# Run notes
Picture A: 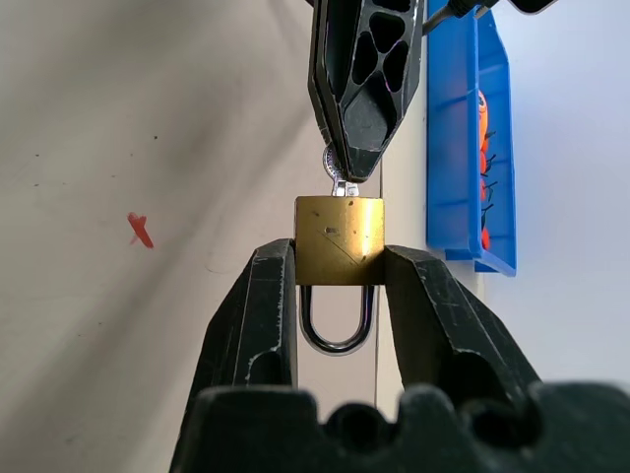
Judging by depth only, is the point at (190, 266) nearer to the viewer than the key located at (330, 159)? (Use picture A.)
No.

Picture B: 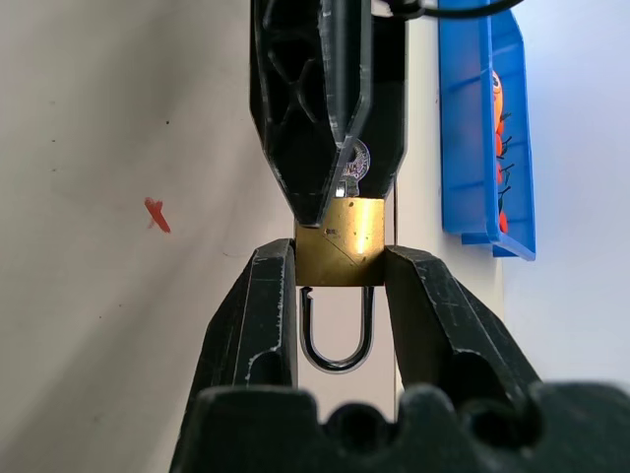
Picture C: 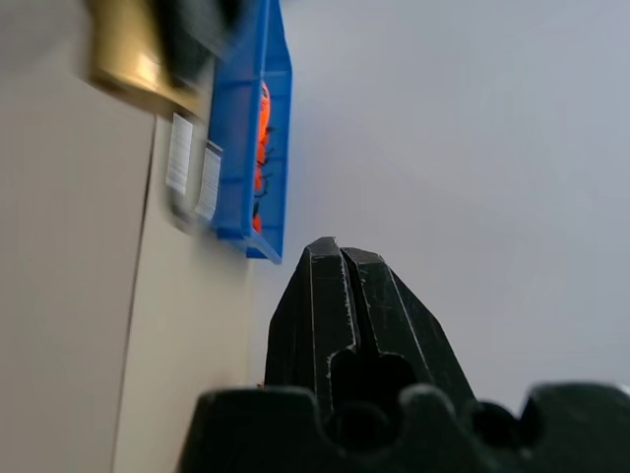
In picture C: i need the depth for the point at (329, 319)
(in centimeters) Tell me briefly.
Maybe 6.3 cm.

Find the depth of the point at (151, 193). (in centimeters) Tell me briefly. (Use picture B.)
About 15.6 cm from the camera.

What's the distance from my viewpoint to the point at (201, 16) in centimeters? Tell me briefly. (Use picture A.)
I'd estimate 19.3 cm.

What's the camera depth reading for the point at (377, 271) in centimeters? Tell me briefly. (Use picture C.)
It's roughly 7.5 cm from the lens.

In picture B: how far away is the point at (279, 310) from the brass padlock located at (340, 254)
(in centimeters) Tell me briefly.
The distance is about 3.8 cm.

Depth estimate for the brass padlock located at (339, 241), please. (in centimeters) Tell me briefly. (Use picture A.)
About 10.3 cm.

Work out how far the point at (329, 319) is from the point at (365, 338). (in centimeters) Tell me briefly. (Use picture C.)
Best guess: 0.7 cm.

